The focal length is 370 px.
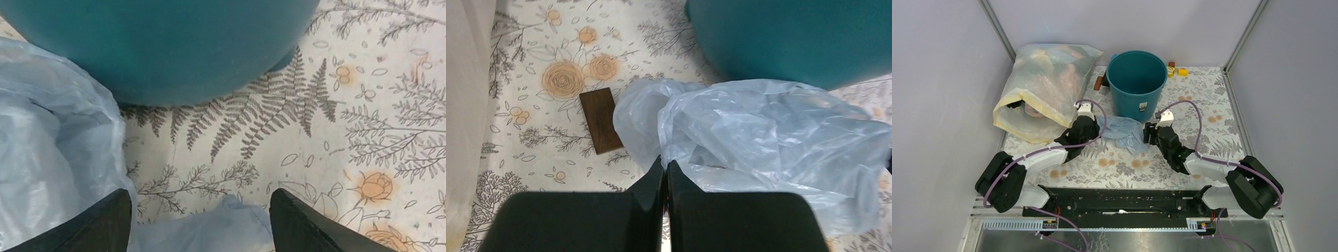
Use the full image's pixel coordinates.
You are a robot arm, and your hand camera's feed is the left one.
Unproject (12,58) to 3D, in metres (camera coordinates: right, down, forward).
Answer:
(-0.100, -0.032, 0.168)

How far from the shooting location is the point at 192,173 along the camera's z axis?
243 mm

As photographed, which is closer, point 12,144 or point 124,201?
point 124,201

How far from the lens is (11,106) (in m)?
0.170

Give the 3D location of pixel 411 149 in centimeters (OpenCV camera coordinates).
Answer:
(12.0, 1.6, 23.9)

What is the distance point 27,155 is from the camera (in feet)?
0.552

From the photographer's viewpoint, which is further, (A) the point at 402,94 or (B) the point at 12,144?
(A) the point at 402,94

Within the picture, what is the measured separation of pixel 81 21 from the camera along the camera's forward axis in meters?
0.140

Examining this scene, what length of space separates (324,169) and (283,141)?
0.032 meters

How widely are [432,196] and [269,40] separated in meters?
0.139

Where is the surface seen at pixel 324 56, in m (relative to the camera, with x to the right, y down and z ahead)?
(0.072, -0.050, 0.271)

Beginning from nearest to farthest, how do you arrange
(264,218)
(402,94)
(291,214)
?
1. (291,214)
2. (264,218)
3. (402,94)

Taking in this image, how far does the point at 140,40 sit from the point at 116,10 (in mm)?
22

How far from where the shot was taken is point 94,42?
155 mm

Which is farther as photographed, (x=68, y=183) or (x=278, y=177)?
(x=278, y=177)

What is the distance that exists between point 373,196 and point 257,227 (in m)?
0.074

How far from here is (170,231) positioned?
8.91 inches

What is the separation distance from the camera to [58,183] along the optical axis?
0.569 feet

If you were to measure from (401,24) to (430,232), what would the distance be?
14.8cm

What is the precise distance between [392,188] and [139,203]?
161 millimetres

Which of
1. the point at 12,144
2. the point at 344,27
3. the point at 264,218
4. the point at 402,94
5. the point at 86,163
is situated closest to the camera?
the point at 12,144

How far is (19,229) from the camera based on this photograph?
0.169 metres

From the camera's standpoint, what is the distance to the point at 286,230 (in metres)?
0.118
